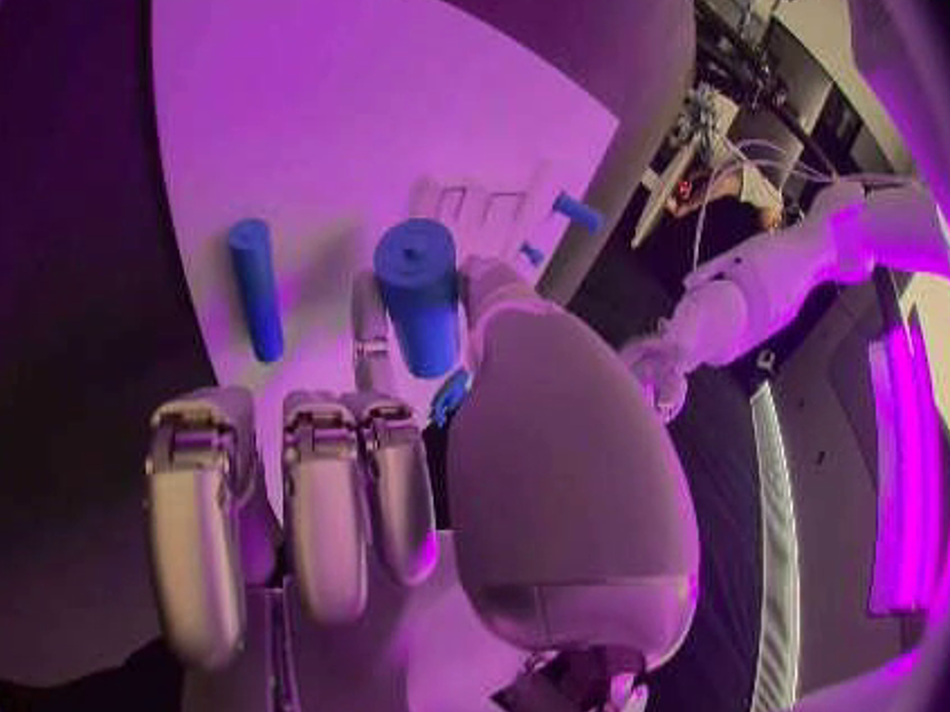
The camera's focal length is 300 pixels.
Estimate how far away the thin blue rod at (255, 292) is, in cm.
9.7
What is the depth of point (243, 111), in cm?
6.5
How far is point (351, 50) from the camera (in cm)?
7.5
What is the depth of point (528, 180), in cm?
20.4
